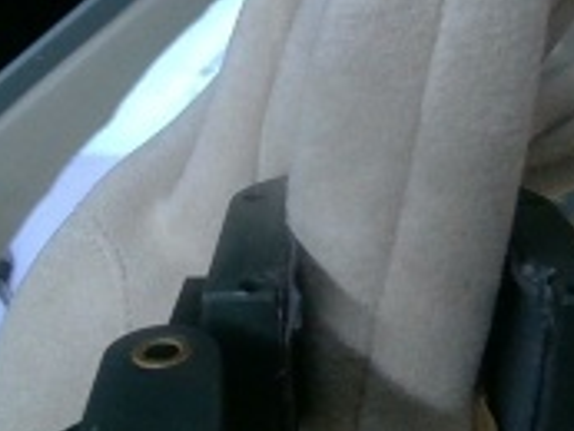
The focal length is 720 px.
I'd like the distance from the camera to the point at [469, 44]. In mm, please. No need to be exact. Digits only.
Answer:
77
How far away does the point at [177, 359] sit from the point where this was shot (mm)? No need to be exact. Digits only.
Answer:
72
I'd like to know the distance between the point at [436, 343] and the point at [177, 359]. In mm, please. No need to be exact. Digits only.
Answer:
31
What distance separates the point at [376, 147] from the camera (mm)? No need to be exact. Digits only.
Answer:
82
Would you say the point at [316, 18] sits under 58 mm away from the camera?
Answer:
no
Tell me which of the point at [91, 419] and the point at [436, 343] sits nearer to the lens.
Answer:
point at [91, 419]
Estimate depth: the point at [446, 127]. In mm, please. No need to be exact. Digits only.
Answer:
78
